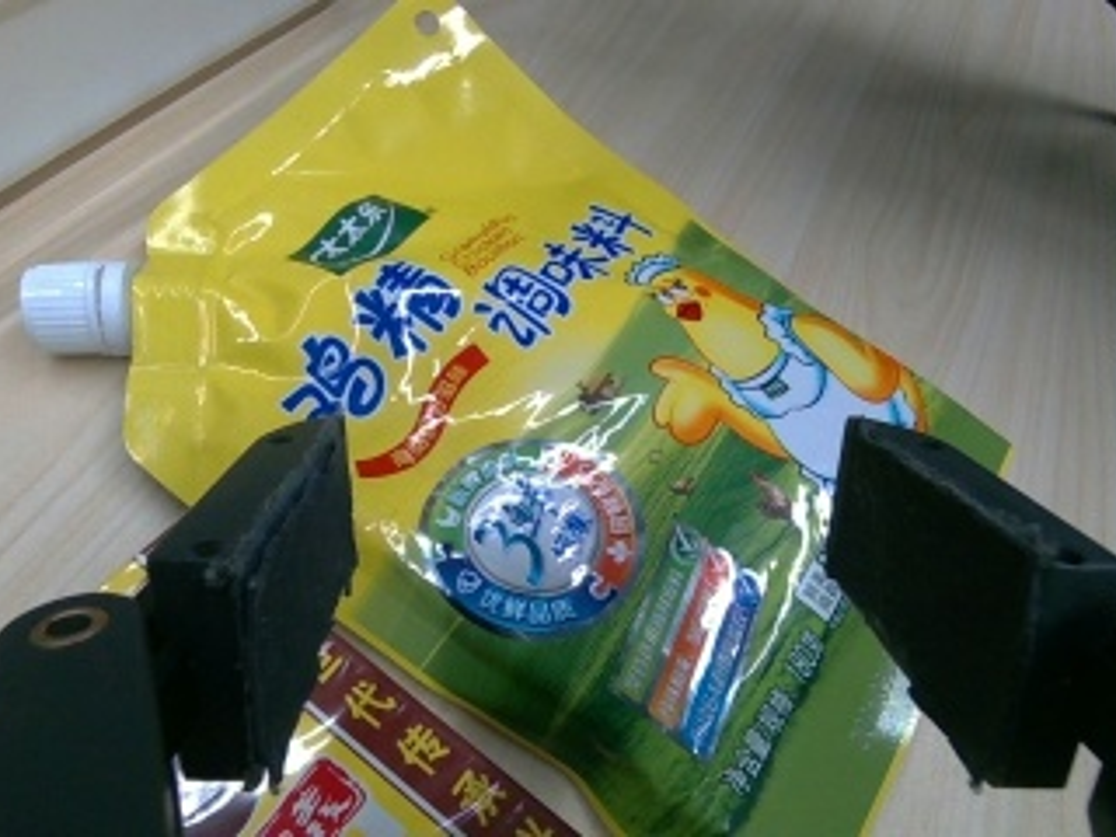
In which direction, leftward or rightward from the camera, would a sideways sweep of the white cap at column 78, row 291 bring it into contact with the packet at column 427, row 273? Rightward.
Suppose the packet at column 427, row 273 was accidentally set down in the white cap at column 78, row 291's spot. To return it, should it go right or left in this view? Right.
